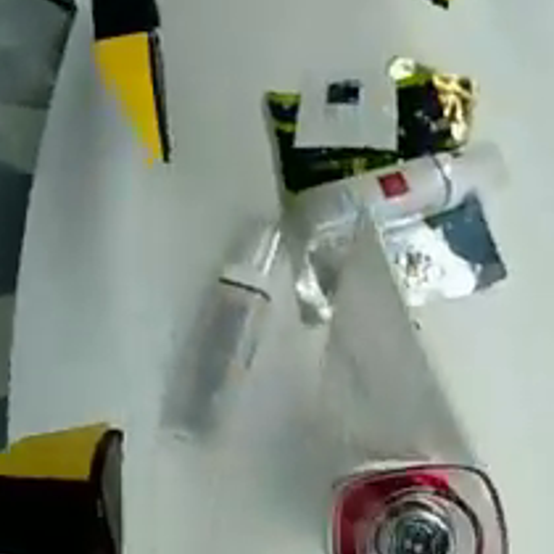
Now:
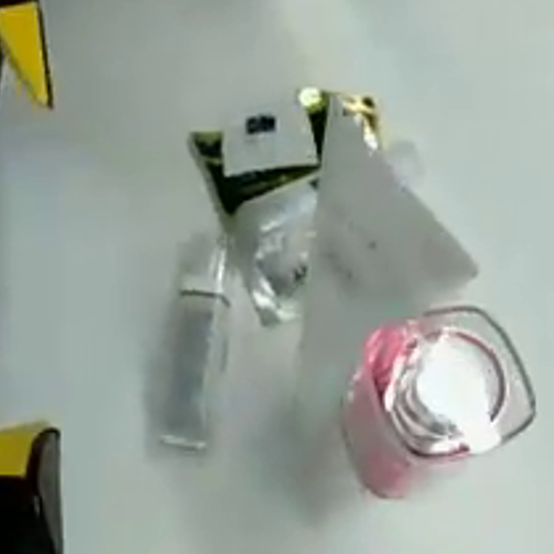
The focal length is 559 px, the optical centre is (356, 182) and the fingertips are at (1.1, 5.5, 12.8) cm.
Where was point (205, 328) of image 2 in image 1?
[239, 322]
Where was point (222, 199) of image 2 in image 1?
[286, 174]
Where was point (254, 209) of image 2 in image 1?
[315, 198]
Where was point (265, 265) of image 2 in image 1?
[316, 257]
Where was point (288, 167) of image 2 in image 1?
[364, 149]
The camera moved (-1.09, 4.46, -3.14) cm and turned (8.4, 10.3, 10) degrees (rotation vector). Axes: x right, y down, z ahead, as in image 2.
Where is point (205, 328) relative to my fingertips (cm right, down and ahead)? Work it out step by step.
Same point in image 1: (239, 322)
Lens distortion: small
With the camera's turn undone = (239, 322) rotated by (-8.4, -10.3, -10) degrees = (157, 453)
Shift in y = 453 − 328 = 125 px
Pixels from centre = 453 − 182 = 271 px
Depth = (focal length × move down − pixels from centre × move ahead) / shift = (559 × 4.46 − 271 × (-3.14)) / 125 = (2493.14 − (-850.94)) / 125 = 3344.08 / 125 = 26.8 cm
Right of the camera ≈ -7.6 cm
Down from the camera ≈ 7.3 cm
From the fingertips = (right, down, depth) − fingertips = (-7.6, 7.3, 26.8) − (1.1, 5.5, 12.8) = (-8.7, 1.8, 14.0) cm
If I closed now, would that point be between the fingertips? no
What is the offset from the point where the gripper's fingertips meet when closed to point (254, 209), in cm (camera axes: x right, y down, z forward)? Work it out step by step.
Same point in image 1: (315, 198)
Lens distortion: small
With the camera's turn undone = (315, 198) rotated by (-8.4, -10.3, -10) degrees = (221, 299)
Shift in y = 299 − 209 = 90 px
Pixels from centre = 299 − 182 = 117 px
Depth = (focal length × move down − pixels from centre × move ahead) / shift = (559 × 4.46 − 117 × (-3.14)) / 90 = (2493.14 − (-367.38)) / 90 = 2860.52 / 90 = 31.8 cm
Right of the camera = (x − centre x) × depth / focal length = (254 − 356) × 31.8 / 559 = -5.8 cm
Down from the camera = (y − centre y) × depth / focal length = (209 − 182) × 31.8 / 559 = 1.5 cm
From the fingertips = (right, down, depth) − fingertips = (-5.8, 1.5, 31.8) − (1.1, 5.5, 12.8) = (-6.9, -4.0, 19.0) cm
If I closed now, would that point be between the fingertips? no
